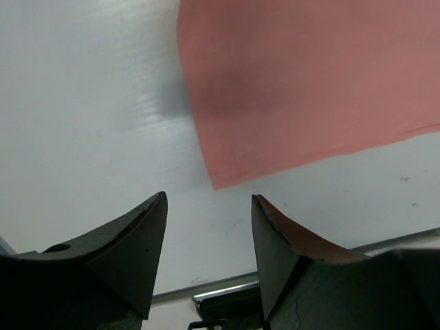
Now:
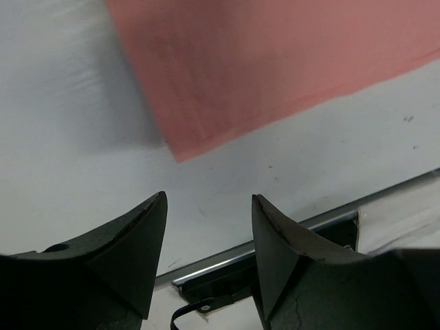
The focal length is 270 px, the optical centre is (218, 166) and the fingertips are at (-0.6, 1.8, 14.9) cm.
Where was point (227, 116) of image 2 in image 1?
[254, 158]
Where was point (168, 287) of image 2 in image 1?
[188, 301]
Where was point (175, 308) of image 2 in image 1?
[191, 320]
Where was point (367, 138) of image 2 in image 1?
[368, 191]
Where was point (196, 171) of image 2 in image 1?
[227, 199]
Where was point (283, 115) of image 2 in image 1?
[297, 164]
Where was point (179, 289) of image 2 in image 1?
[197, 305]
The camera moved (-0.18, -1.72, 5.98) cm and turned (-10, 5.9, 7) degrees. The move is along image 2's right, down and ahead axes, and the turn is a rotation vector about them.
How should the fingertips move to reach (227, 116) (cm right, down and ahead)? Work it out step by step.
Match in image 1: (254, 158)
Lens distortion: small
Corrected for the turn = (254, 158) rotated by (10, -5.9, -7) degrees = (222, 108)
Parallax in y = 108 - 116 = -8 px, too small to triangulate
Estimated depth ≈ 17.2 cm
Right of the camera = (x - centre x) · depth / focal length = (227 - 218) · 17.2 / 270 = 0.6 cm
Down from the camera = (y - centre y) · depth / focal length = (116 - 166) · 17.2 / 270 = -3.2 cm
From the fingertips = (right, down, depth) - fingertips = (0.6, -3.2, 17.2) - (-0.6, 1.8, 14.9) = (1.2, -5.0, 2.3) cm
Would closing now pinch that exact spot? no
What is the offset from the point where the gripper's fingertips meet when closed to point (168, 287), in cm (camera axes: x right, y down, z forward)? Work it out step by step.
Match in image 1: (188, 301)
Lens distortion: small
Corrected for the turn = (188, 301) rotated by (10, -5.9, -7) degrees = (176, 252)
Parallax in y = 252 - 287 = -35 px
Pixels from centre = 252 - 166 = 86 px
Depth = (focal length · move down - pixels from centre · move ahead) / parallax = (270 · (-1.72) - 86 · 5.98) / (-35) = (-464.4 - 514.28) / (-35) = -978.68 / (-35) = 28.0 cm
Right of the camera = (x - centre x) · depth / focal length = (168 - 218) · 28.0 / 270 = -5.2 cm
Down from the camera = (y - centre y) · depth / focal length = (287 - 166) · 28.0 / 270 = 12.5 cm
From the fingertips = (right, down, depth) - fingertips = (-5.2, 12.5, 28.0) - (-0.6, 1.8, 14.9) = (-4.6, 10.7, 13.1) cm
Would closing now pinch that exact spot? no
